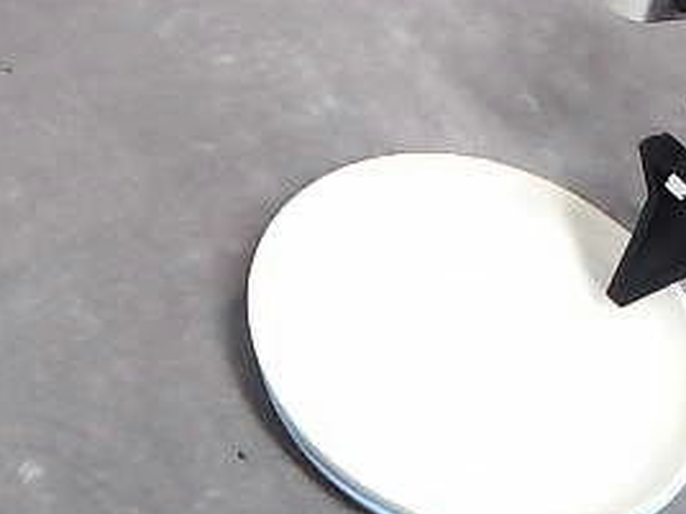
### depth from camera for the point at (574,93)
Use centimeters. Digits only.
64.9

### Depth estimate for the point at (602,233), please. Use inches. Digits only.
22.0

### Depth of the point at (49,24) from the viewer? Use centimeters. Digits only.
61.4

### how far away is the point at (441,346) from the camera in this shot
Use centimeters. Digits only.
50.3

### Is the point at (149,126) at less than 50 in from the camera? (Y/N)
Y

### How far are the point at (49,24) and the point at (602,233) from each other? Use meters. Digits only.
0.299

